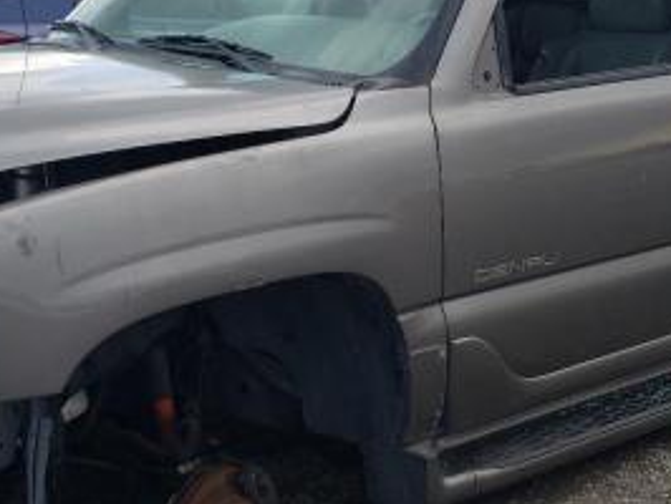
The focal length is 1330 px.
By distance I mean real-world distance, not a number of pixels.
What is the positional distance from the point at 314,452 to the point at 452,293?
1152mm

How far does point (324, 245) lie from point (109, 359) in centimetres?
57

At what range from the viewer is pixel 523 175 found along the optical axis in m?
3.56

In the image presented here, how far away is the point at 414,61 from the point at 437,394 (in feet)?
2.88

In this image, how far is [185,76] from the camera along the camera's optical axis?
3424mm

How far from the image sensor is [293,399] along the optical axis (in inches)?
147

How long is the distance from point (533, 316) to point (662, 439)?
1.06 meters

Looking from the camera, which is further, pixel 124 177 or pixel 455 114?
pixel 455 114

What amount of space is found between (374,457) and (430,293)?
0.51 m

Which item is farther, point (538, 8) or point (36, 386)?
point (538, 8)

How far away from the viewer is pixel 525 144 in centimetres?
357

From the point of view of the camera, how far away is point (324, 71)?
139 inches

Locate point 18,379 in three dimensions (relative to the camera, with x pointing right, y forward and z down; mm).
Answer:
(-652, 2729, 262)

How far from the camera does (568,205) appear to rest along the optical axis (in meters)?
3.68

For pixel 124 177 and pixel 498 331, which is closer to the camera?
pixel 124 177

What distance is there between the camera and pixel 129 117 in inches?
118

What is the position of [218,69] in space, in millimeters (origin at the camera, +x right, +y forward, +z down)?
(-313, 3549, -488)

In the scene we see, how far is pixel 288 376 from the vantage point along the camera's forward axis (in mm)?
3613

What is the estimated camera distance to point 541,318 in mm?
3676

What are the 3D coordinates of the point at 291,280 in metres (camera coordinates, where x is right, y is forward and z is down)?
(-0.11, 3.31, 0.07)

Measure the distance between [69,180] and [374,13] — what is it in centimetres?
115
